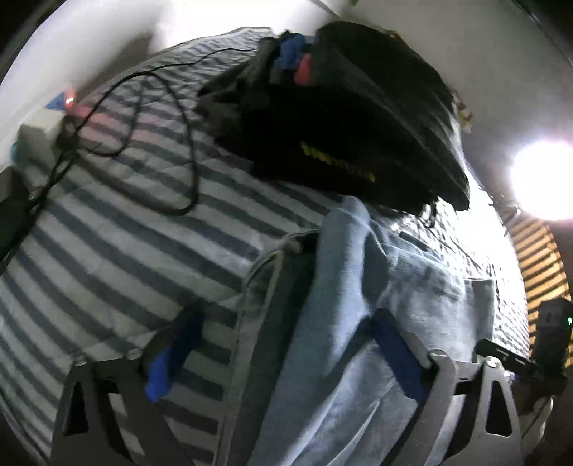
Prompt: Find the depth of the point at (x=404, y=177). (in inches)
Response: 6.1 inches.

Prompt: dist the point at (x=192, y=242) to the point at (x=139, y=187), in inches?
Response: 2.3 inches.

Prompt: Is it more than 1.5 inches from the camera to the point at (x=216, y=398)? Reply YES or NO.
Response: YES.

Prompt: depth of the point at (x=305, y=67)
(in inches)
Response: 5.1 inches.

